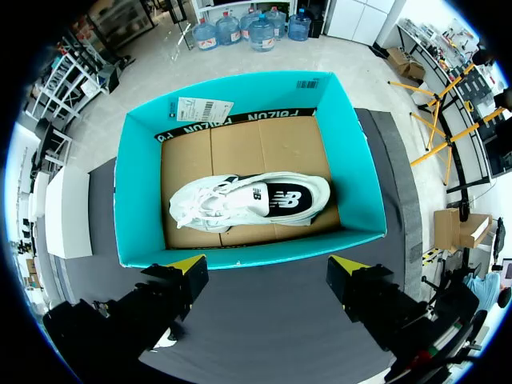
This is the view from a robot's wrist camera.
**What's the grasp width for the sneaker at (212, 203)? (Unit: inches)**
2.9 in

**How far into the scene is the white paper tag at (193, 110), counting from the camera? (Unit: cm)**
27.8 cm

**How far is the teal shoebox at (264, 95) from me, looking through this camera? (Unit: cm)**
27.9 cm

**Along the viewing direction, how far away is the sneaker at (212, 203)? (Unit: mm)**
255 mm

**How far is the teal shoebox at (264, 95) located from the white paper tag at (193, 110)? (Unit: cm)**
14.3 cm

